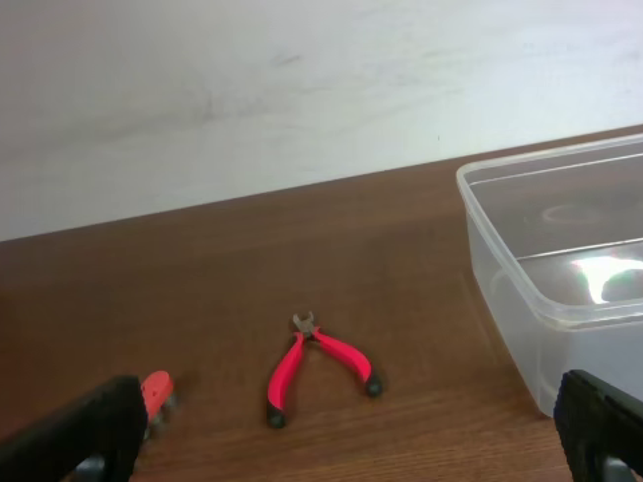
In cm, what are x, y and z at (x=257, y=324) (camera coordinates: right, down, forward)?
(-5.6, 7.5, 39.3)

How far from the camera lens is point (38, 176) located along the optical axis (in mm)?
632

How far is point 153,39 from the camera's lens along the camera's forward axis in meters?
0.54

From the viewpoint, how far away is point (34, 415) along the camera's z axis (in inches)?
14.09

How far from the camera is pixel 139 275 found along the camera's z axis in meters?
0.51

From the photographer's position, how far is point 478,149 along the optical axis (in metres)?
0.61

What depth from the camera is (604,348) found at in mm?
217

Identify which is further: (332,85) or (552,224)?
(332,85)

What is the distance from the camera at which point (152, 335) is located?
412mm

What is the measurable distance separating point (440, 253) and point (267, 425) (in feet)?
0.75

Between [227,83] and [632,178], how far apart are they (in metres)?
0.47

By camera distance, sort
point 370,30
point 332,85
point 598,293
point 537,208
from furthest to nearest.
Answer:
point 332,85 → point 370,30 → point 537,208 → point 598,293

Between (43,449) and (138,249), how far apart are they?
0.54m

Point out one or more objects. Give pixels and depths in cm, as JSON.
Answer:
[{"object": "orange perforated stick", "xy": [157, 392], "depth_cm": 32.0}]

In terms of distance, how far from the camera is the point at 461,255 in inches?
16.28

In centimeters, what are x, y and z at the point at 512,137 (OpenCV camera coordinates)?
(27.2, -14.8, 60.0)

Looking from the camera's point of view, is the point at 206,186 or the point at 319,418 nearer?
the point at 319,418

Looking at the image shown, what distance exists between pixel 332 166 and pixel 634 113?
433 millimetres
